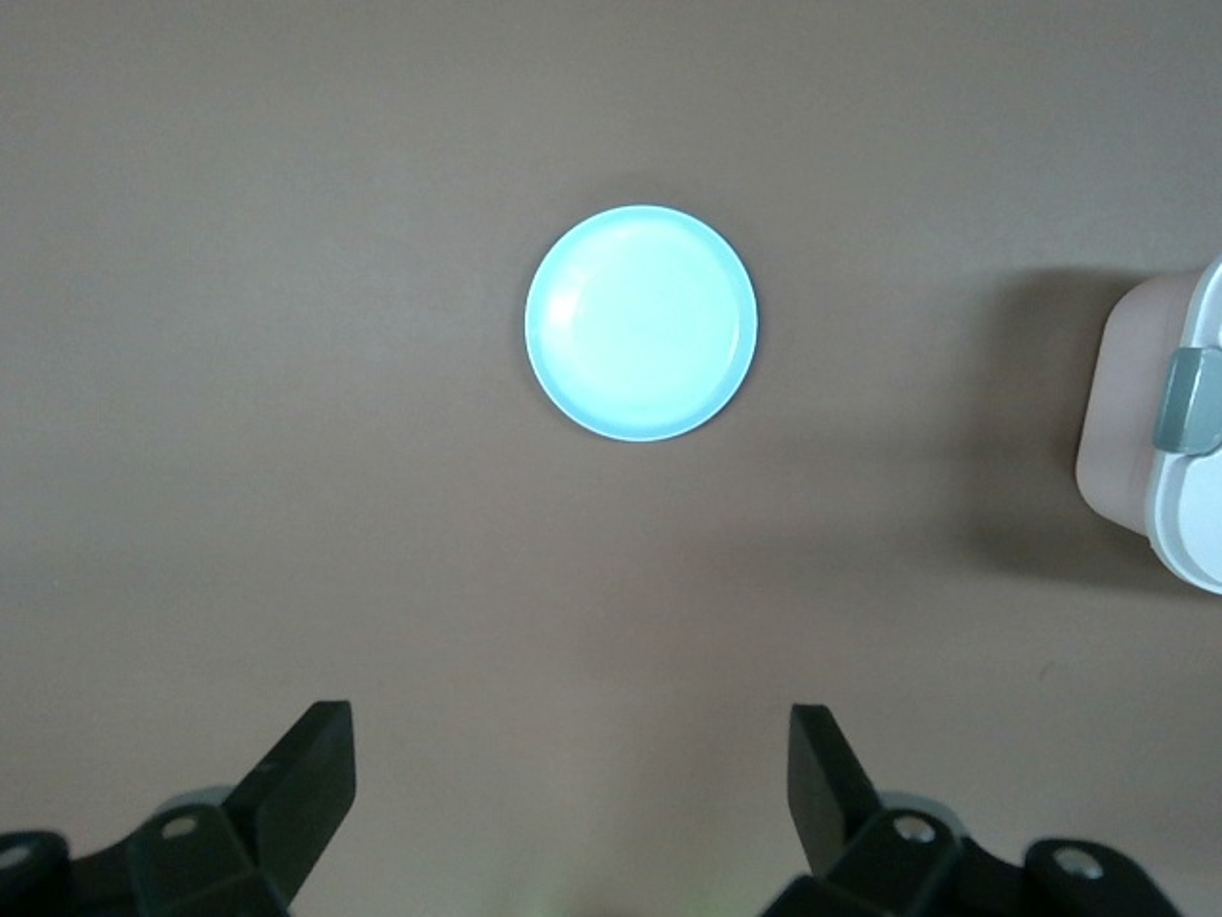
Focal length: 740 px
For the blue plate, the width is 7.3 in.
